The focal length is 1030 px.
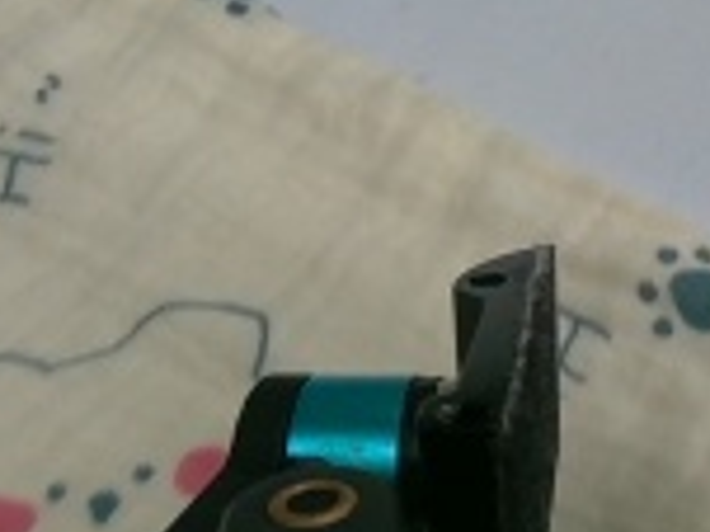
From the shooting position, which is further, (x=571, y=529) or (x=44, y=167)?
(x=44, y=167)

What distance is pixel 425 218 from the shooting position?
16.4cm

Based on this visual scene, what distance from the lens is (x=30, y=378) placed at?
15.4 cm

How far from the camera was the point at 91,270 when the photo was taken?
163mm

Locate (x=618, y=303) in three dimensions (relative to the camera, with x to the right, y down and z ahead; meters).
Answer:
(0.040, 0.006, 0.151)

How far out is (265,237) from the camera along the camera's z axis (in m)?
0.164

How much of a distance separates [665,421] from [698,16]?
8.5 centimetres

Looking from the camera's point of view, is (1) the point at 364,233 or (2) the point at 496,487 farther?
(1) the point at 364,233

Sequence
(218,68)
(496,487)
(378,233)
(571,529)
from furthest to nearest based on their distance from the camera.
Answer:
(218,68) > (378,233) > (571,529) > (496,487)

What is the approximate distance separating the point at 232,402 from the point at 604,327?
5.4 centimetres

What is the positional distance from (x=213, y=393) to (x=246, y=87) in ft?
0.190

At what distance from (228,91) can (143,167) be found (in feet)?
0.065

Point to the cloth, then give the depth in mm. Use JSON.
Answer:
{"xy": [82, 204], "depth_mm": 171}

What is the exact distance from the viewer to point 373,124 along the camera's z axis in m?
0.176

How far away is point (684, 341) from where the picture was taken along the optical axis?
146mm

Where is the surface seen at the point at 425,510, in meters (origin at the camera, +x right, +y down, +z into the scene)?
(0.005, 0.018, 0.076)

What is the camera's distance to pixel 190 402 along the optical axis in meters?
0.149

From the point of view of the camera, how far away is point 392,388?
82 millimetres
